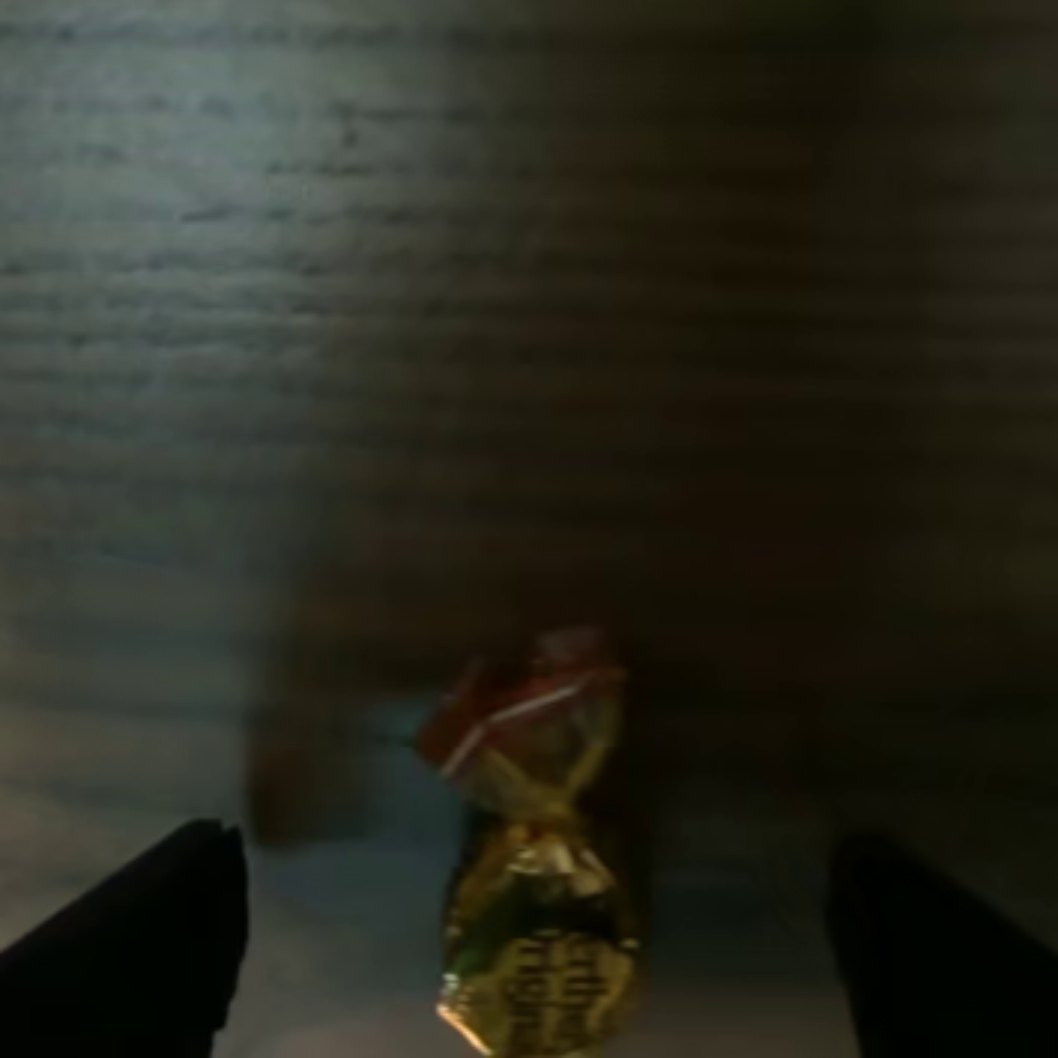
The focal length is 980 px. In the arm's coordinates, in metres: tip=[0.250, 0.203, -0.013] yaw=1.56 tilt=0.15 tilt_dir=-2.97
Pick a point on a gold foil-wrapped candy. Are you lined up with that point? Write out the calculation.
Gold foil-wrapped candy: at (533, 877)
Going straight down, the gripper lands at: (553, 829)
Gap right in the picture ≈ -0.001 m
Gap up in the picture ≈ 0.001 m
Picture right, in the arm's axes = (cos(yaw), sin(yaw)) = (cos(1.56), sin(1.56)) = (0.011, 1.000)
Picture up, in the arm's axes = (-sin(yaw), cos(yaw)) = (-1.000, 0.011)
Move = gap right × picture right + gap up × picture up = -0.001 × (0.011, 1.000) + 0.001 × (-1.000, 0.011) = (-0.001, -0.001) m
Target = tip + move = (0.250, 0.203) + (-0.001, -0.001) = (0.249, 0.202) m
Length of the move = √((-0.001)² + (-0.001)²) = 0.001 m
Lined up (within 0.02 m)? 0.001 < 0.02, so yes
